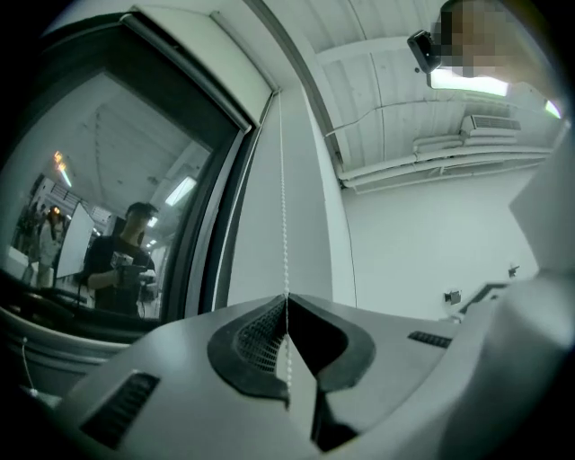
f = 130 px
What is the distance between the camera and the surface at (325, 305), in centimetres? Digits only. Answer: 8.4
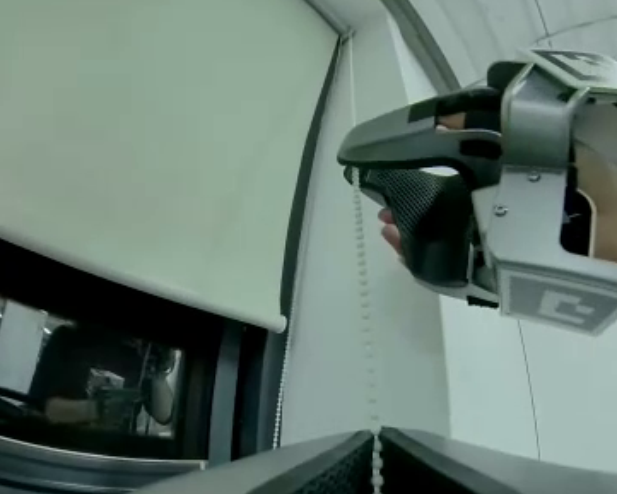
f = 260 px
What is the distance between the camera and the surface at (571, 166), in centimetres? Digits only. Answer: 7.0
